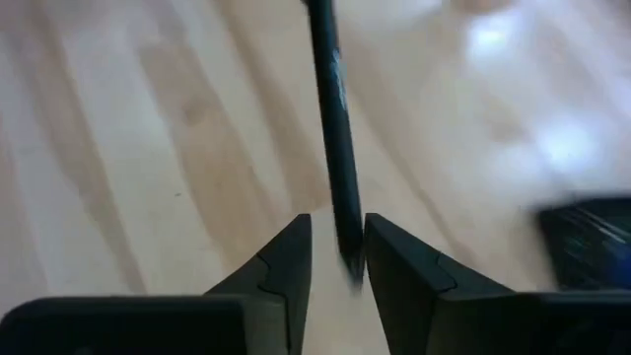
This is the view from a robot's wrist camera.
The camera depth at pixel (245,280) is six centimetres.
Relative to the camera, pixel (180,235) sits at a depth of twenty centimetres.
The distance between the lens and pixel (263,199) is twenty-one centimetres.
Comparing pixel (82,278) with pixel (408,291), the object at greater depth is pixel (82,278).
When pixel (495,255) and pixel (404,84) are compared by distance to the camera, the closer is pixel (495,255).
The real-world distance between pixel (263,199) and pixel (82,278) is approximately eleven centimetres.
